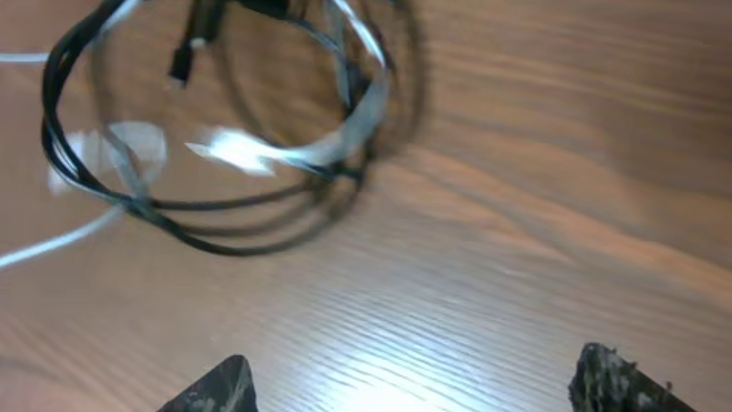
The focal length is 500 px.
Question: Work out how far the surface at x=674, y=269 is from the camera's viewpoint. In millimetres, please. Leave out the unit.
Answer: 209

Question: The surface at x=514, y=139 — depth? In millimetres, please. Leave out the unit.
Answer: 242

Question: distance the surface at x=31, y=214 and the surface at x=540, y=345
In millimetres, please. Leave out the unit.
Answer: 360

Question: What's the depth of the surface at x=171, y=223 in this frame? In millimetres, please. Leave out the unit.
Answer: 324

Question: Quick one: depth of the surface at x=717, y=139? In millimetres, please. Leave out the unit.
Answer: 207

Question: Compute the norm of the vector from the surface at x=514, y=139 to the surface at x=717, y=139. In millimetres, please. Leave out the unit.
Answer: 88

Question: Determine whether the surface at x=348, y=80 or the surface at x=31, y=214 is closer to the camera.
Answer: surface at x=348, y=80

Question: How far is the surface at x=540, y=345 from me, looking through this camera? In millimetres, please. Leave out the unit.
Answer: 228

